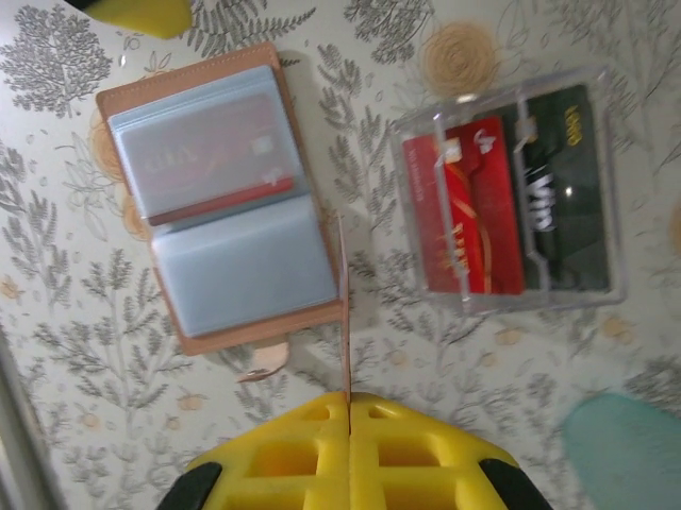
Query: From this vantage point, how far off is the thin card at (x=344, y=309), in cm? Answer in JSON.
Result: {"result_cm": 24.3}
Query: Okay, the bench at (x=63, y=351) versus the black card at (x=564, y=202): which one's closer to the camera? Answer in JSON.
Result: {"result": "black card"}
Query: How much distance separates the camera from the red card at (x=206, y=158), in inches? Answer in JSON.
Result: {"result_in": 9.0}
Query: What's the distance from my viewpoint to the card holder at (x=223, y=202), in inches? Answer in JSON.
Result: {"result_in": 9.1}
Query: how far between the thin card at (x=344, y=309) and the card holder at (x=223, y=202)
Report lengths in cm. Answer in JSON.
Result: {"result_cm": 9.2}
